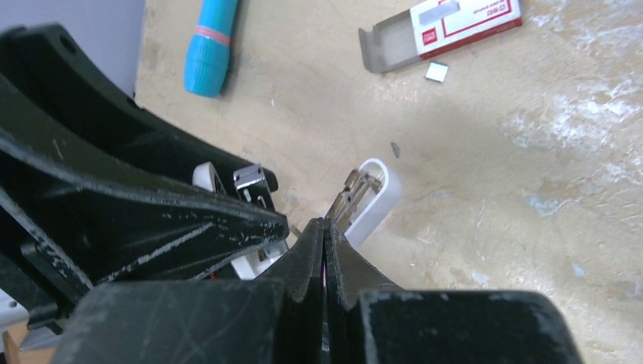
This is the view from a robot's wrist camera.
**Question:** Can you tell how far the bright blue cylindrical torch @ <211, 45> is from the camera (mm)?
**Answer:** 344 mm.

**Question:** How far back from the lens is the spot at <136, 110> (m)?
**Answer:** 0.150 m.

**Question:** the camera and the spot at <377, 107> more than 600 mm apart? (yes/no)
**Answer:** No.

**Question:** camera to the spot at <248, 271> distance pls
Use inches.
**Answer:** 6.8 in.

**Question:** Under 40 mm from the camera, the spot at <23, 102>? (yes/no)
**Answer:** No.

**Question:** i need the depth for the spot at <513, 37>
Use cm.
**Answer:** 22.0 cm.

